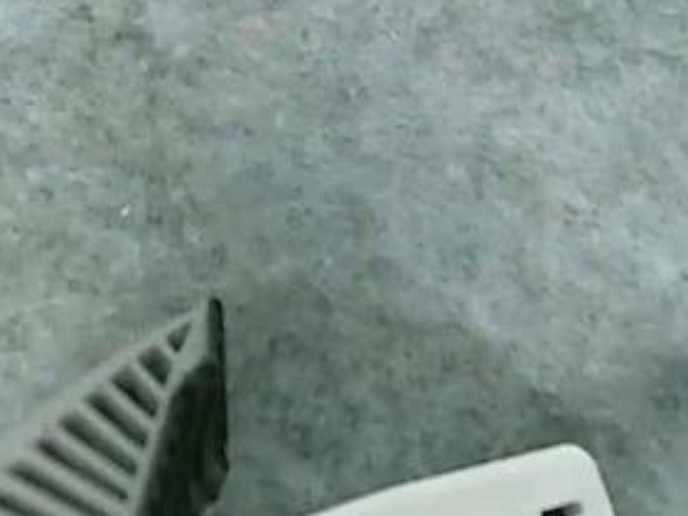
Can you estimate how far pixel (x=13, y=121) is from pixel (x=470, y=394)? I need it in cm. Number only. 8.4
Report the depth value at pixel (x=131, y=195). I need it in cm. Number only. 17.4
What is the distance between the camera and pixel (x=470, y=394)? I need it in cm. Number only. 18.1
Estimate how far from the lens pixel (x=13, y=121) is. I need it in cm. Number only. 17.2
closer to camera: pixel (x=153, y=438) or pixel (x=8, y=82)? pixel (x=153, y=438)
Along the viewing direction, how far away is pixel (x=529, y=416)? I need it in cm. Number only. 18.3
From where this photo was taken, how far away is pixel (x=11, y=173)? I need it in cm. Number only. 16.9
